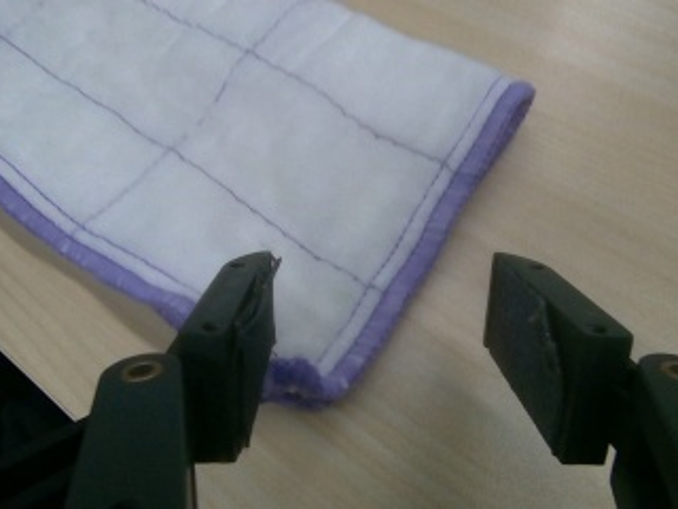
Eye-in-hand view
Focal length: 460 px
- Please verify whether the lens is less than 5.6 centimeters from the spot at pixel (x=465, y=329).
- Nope
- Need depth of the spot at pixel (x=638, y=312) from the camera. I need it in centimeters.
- 12.9 centimeters
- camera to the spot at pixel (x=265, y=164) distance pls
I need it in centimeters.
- 15.4 centimeters
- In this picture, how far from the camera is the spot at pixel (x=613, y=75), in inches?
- 6.5 inches
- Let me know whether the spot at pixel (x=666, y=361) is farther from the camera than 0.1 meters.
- Nope
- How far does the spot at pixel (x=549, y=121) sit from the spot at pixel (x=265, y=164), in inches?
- 3.9 inches
